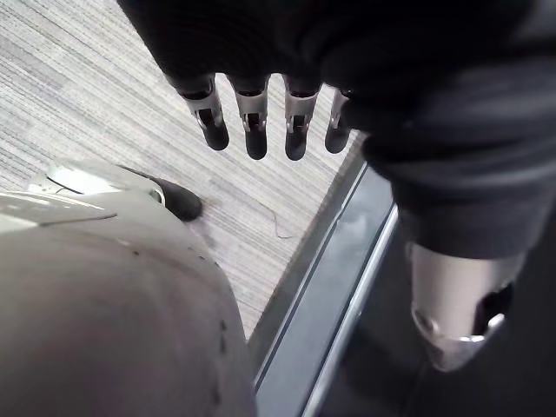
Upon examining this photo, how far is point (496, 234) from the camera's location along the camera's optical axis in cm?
6.6

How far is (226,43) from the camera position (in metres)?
0.075

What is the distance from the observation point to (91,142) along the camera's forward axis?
527 mm

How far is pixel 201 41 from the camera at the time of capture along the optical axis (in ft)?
0.248

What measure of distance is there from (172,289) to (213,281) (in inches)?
1.85

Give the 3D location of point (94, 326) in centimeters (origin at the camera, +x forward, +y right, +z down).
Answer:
(6.8, -4.9, 2.8)

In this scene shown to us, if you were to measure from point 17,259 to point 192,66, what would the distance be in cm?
7.7

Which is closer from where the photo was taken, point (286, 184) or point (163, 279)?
point (163, 279)

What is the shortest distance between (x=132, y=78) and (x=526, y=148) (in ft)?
2.268

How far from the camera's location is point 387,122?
6.2 centimetres

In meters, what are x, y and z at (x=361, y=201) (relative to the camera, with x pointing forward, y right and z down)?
(0.585, 0.167, -0.031)

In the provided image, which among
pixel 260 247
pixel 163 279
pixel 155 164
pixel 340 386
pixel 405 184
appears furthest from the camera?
pixel 260 247

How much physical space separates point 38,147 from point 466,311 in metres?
0.688

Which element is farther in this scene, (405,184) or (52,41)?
(52,41)

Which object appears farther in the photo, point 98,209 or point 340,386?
point 340,386

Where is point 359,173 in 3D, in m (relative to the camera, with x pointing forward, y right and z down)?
(0.588, 0.162, -0.093)

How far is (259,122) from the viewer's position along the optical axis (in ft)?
0.528

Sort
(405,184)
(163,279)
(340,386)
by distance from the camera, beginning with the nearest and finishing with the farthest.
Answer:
(405,184)
(163,279)
(340,386)

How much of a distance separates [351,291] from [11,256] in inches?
21.43

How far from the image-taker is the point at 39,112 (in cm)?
50.2

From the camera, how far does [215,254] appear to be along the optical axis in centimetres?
59.3

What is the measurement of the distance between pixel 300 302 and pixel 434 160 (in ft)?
1.597

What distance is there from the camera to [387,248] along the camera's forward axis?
22.82 inches
